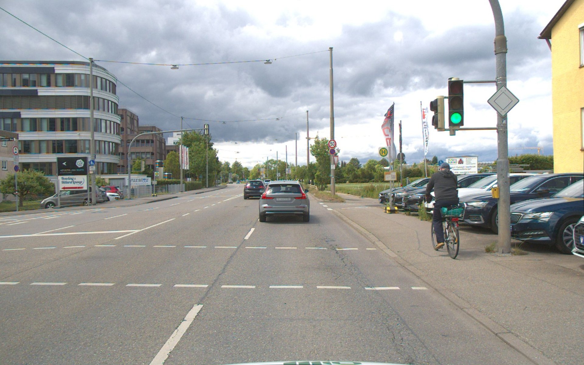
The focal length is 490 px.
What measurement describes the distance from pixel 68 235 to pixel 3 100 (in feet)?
256

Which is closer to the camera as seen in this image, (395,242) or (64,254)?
(64,254)

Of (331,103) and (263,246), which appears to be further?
(331,103)

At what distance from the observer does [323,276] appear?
806 cm

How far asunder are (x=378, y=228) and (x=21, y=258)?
9031 mm

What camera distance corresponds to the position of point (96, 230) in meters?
16.1

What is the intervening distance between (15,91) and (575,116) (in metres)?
82.9

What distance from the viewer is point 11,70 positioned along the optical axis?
262 feet

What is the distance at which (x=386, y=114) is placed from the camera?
2437 cm

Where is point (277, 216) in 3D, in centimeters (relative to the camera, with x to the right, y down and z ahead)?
(-68, 123, 1707)

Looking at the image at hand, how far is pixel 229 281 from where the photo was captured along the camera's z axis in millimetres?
7654

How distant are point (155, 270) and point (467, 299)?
5058 millimetres

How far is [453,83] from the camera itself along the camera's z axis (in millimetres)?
8999

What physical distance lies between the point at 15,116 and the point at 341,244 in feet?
272

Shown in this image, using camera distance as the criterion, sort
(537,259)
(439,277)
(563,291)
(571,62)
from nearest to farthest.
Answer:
(563,291) → (439,277) → (537,259) → (571,62)

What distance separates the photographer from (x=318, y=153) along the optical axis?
148 feet

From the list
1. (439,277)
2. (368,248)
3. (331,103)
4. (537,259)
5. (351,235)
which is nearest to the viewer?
(439,277)

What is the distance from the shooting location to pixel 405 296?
675 cm

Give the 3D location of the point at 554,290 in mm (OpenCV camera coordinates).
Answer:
(3300, 1358, 6299)

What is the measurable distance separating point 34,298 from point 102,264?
2.57 metres

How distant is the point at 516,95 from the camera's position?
859cm

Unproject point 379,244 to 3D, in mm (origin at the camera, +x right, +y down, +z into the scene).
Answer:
(1970, 1477, 11669)
